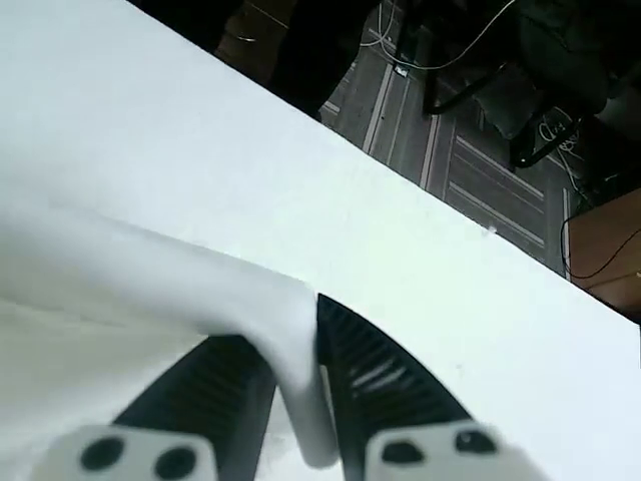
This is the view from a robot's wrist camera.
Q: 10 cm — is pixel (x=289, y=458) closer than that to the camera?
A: Nope
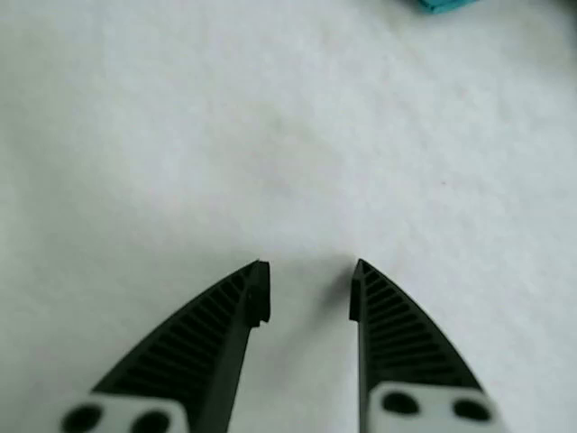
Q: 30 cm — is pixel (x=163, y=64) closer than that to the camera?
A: Yep
